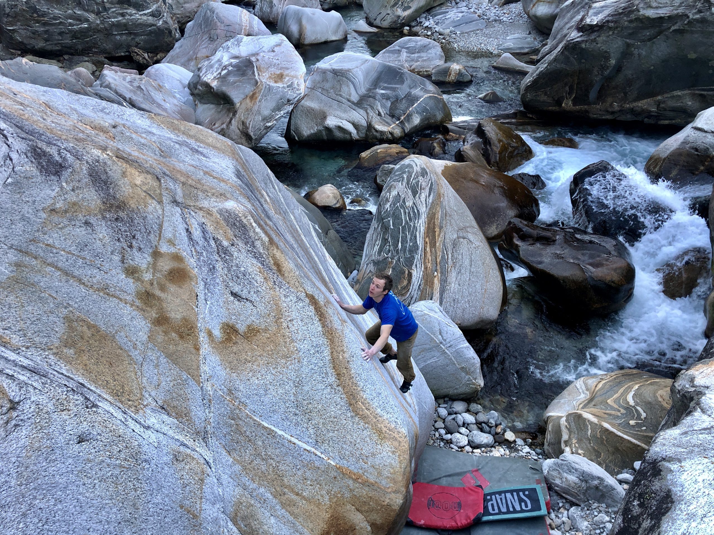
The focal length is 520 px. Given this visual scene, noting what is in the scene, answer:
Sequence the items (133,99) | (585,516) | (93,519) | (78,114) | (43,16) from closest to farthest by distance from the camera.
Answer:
(93,519) < (78,114) < (585,516) < (133,99) < (43,16)

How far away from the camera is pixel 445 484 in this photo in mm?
5254

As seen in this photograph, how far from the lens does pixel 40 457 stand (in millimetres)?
3129

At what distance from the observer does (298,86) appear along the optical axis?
11680 millimetres

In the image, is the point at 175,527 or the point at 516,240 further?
the point at 516,240

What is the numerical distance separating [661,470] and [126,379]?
12.4 feet

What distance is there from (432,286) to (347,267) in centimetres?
174

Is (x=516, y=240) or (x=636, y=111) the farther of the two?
(x=636, y=111)

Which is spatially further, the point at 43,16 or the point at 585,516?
the point at 43,16

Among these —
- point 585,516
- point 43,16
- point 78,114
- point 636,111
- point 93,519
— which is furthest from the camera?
point 43,16

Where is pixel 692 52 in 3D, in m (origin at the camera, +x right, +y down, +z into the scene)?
(7.37, -4.72, 11.40)

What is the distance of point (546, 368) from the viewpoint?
7.31 meters

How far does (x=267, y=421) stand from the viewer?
394 cm

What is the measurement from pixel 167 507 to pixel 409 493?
6.60ft

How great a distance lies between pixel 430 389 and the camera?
6.49 meters

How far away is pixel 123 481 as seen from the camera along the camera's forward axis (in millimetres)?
3383

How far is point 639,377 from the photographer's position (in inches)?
253

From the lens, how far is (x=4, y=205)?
3367 mm

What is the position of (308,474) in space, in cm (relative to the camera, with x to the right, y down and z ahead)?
(-37, 158, 396)

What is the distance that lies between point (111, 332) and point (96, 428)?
0.65m

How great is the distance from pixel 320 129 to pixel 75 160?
9.70m

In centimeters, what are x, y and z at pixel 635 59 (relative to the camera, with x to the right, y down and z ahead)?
(638, -476, 1188)

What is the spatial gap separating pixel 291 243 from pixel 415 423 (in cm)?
195
